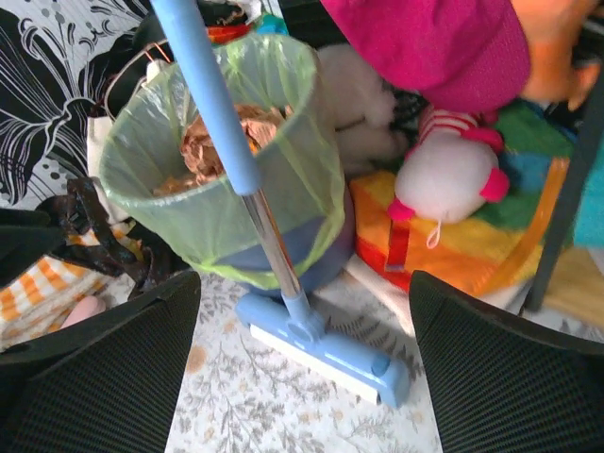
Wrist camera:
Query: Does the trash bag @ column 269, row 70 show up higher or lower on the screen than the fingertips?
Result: The trash bag @ column 269, row 70 is higher in the photo.
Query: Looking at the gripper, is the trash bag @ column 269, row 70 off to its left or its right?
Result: Left!
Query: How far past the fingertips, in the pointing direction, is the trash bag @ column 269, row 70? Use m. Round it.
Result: The trash bag @ column 269, row 70: 0.34 m.
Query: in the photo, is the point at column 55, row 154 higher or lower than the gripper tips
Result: In the photo, the point at column 55, row 154 appears higher than the gripper tips.
